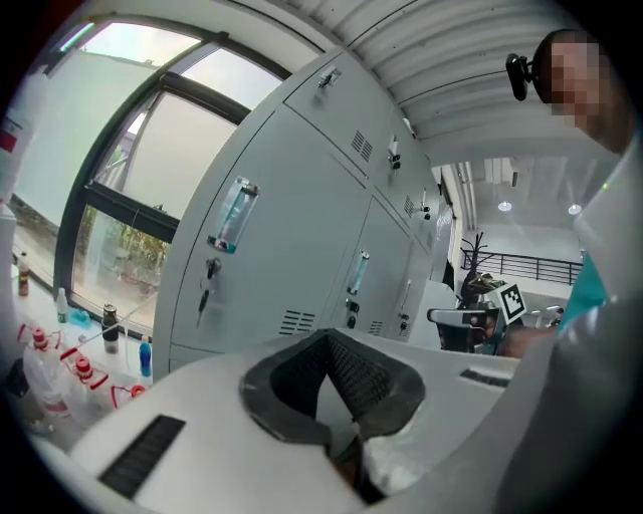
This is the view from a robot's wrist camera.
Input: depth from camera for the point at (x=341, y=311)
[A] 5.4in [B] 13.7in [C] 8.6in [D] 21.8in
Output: B
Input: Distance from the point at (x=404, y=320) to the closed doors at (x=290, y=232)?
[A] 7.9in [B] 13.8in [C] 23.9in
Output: C
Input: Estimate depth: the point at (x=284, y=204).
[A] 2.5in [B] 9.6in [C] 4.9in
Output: B
